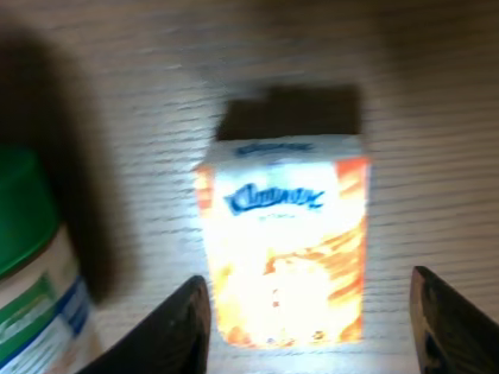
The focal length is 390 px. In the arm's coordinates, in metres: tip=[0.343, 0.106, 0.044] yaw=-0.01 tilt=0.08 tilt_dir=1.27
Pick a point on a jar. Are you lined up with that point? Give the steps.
Jar: at (7, 302)
Where the gripper would land: (298, 256)
Gap right in the picture ≈ -0.078 m
Gap up in the picture ≈ -0.005 m
Picture right, in the arm's axes = (cos(yaw), sin(yaw)) = (cos(-0.01), sin(-0.01)) = (1.000, -0.010)
Picture up, in the arm's axes = (-sin(yaw), cos(yaw)) = (0.010, 1.000)
Move = gap right · picture right + gap up · picture up = -0.078 · (1.000, -0.010) + (-0.005) · (0.010, 1.000) = (-0.078, -0.004) m
New position = tip + move = (0.343, 0.106) + (-0.078, -0.004) = (0.265, 0.102) m
Length of the move = √((-0.078)² + (-0.004)²) = 0.078 m
Lined up (within 0.02 m)? 0.078 ≥ 0.02, so no
